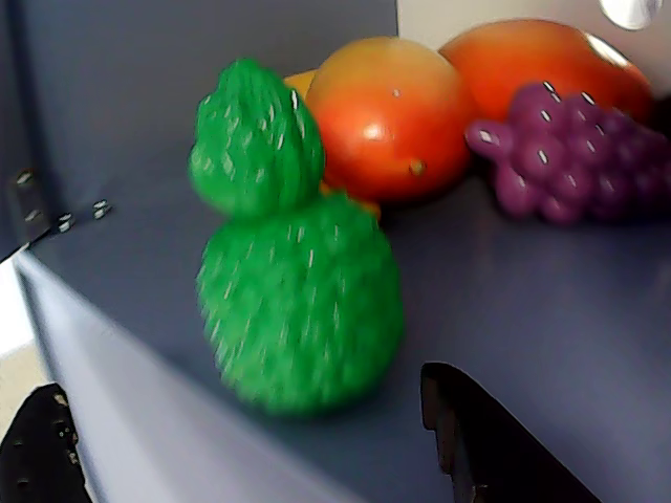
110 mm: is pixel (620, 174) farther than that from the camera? Yes
